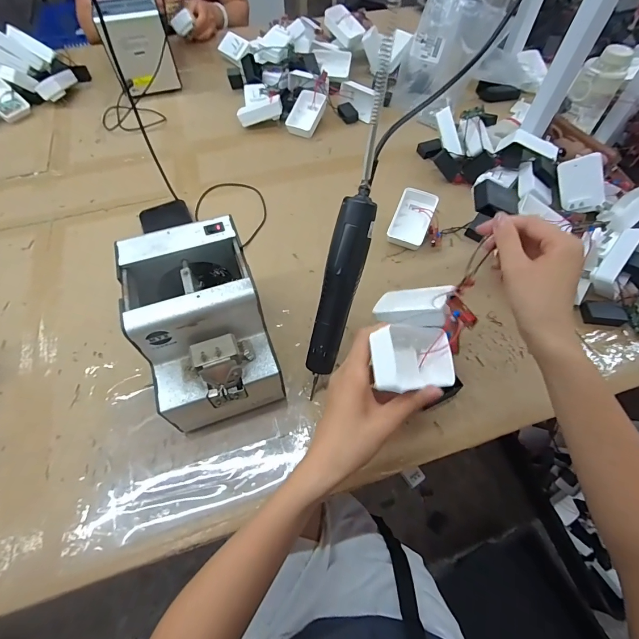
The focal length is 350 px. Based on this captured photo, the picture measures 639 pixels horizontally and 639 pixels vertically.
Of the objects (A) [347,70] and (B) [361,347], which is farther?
(A) [347,70]

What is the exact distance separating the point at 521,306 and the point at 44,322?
23.11 inches

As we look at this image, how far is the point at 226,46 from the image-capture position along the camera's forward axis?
854 millimetres

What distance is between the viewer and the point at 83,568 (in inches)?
13.39

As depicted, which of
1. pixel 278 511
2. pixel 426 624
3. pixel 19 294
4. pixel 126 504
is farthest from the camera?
pixel 19 294

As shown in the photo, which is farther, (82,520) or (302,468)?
(82,520)

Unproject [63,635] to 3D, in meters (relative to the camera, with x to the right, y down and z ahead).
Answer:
(-0.634, 0.783, 0.868)

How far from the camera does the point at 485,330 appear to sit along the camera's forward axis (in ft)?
1.597

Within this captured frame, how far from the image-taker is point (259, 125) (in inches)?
28.68

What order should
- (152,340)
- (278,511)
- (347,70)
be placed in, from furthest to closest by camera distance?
(347,70) → (152,340) → (278,511)

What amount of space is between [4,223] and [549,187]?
3.007 feet

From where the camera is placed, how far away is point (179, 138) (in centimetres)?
72.5

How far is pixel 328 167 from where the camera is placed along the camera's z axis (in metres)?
0.667

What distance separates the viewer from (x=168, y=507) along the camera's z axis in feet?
1.202

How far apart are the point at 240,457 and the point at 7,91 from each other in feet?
2.975

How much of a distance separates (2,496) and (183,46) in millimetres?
1087

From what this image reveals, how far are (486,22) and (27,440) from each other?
1.008m

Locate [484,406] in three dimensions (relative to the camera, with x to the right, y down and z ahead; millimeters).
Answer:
(200, 105, 425)

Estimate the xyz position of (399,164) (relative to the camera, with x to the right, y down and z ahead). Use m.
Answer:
(0.154, -0.298, 0.677)

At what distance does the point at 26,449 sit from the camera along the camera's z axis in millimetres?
396

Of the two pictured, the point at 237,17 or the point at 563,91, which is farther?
the point at 237,17

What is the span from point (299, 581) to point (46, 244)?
62.7cm

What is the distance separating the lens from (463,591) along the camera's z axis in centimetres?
87.9
